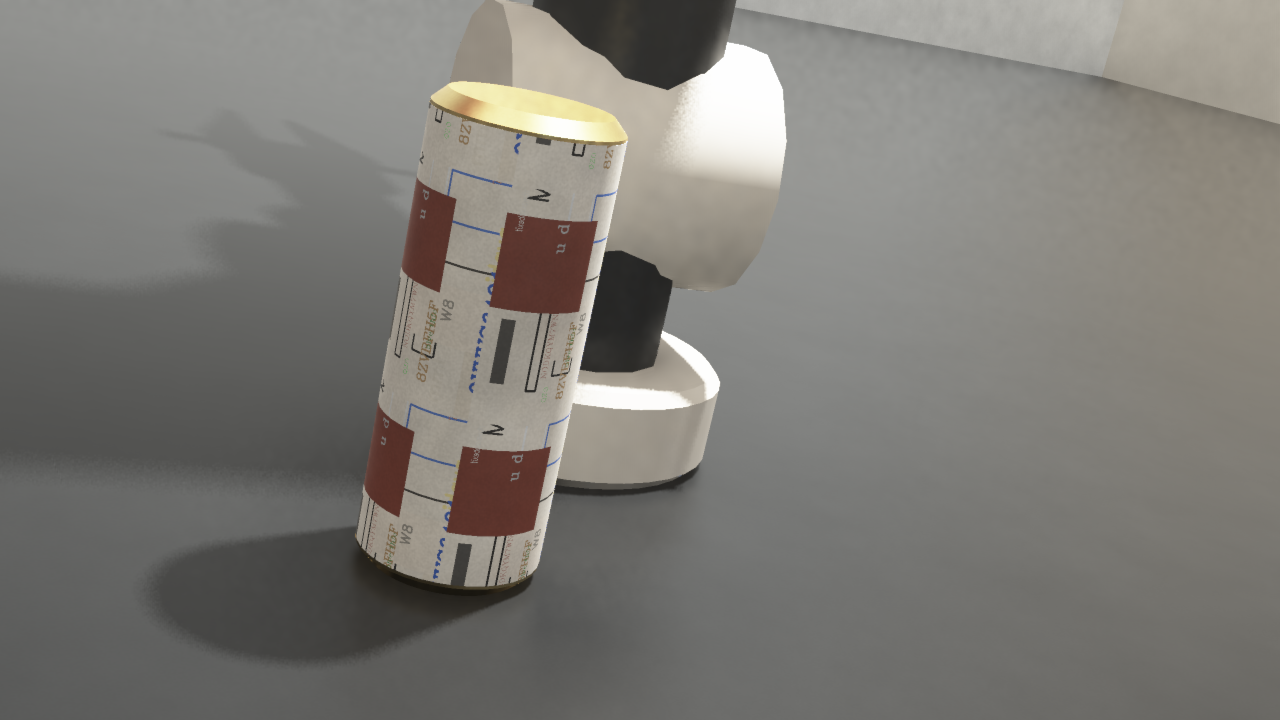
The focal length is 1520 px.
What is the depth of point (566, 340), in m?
0.402
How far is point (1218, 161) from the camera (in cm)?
251.4
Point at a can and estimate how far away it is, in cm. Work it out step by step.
Location: (487, 335)
Edges: (430, 590), (534, 91)
Size in the image = sqrt((534 - 430)^2 + (590 - 91)^2) = 510 px
Actual size: about 13.7 cm
Depth = focal length * actual size / size in the image = 1520 * 13.7 / 510 = 40.8 cm
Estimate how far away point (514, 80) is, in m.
0.476
